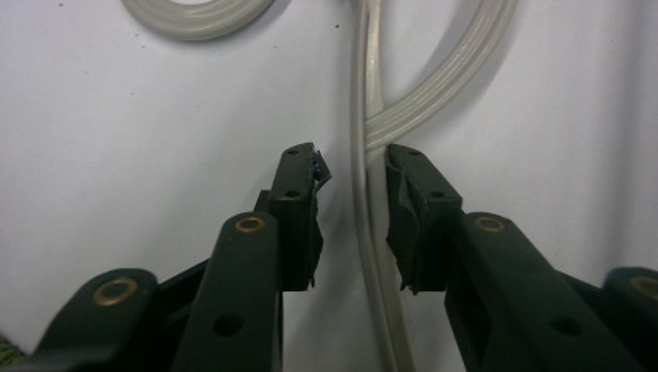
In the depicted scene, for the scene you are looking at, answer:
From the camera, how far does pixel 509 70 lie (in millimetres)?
111

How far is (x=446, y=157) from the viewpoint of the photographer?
109 mm

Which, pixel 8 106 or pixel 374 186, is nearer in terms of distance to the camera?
pixel 374 186

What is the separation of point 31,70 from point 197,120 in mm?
65

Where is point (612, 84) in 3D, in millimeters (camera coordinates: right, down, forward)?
(92, -33, 108)

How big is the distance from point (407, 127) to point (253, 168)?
5.2 centimetres

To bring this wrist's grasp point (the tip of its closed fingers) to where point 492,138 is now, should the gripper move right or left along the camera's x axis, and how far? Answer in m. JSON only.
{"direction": "right", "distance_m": 0.043}

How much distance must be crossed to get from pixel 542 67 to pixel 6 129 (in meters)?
0.187

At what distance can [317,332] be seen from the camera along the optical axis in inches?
4.26

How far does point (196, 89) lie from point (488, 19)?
0.102m

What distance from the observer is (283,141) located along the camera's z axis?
0.372 feet

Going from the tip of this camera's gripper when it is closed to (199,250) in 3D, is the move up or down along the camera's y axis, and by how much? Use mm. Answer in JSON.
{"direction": "down", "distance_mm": 19}

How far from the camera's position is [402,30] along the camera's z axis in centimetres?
11.4

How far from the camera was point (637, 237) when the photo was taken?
104mm

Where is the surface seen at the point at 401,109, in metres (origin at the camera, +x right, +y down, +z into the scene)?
(0.022, -0.024, 0.103)

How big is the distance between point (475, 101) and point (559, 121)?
27mm

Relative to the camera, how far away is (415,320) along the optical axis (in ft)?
0.340

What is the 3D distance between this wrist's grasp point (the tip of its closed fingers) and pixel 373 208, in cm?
1.3

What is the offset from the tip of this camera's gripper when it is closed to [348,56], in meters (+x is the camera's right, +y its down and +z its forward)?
(-0.003, -0.046, 0.003)

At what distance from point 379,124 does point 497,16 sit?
0.188 feet

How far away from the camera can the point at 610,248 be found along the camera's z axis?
10.4cm

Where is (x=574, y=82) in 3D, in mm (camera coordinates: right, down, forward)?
(80, -34, 109)

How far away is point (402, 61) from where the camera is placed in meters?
0.113
